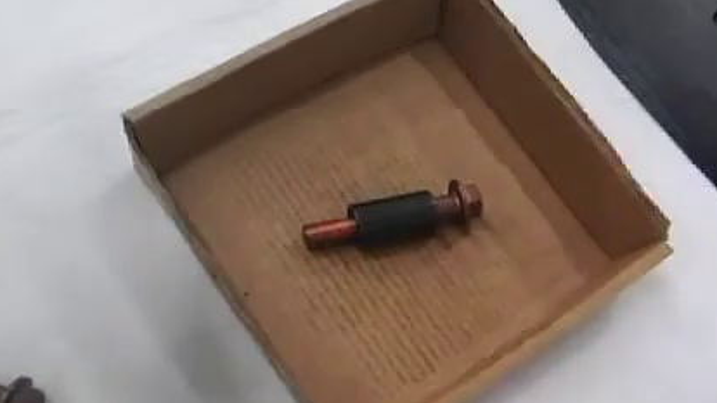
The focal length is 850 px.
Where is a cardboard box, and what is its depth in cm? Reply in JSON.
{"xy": [407, 90], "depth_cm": 37.7}
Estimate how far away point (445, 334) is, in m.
0.34
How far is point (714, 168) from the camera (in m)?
0.40
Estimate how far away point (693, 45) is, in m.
0.42
